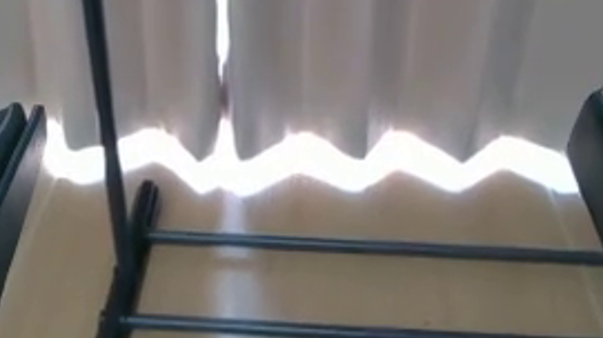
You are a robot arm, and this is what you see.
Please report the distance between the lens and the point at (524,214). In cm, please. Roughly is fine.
114 centimetres

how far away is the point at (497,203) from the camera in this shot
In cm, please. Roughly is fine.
116 centimetres

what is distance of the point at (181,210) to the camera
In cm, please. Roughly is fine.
112 centimetres

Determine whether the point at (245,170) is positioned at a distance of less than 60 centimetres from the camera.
no

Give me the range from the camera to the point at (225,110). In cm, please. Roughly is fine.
115 centimetres

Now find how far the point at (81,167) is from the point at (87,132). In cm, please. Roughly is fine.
6 centimetres

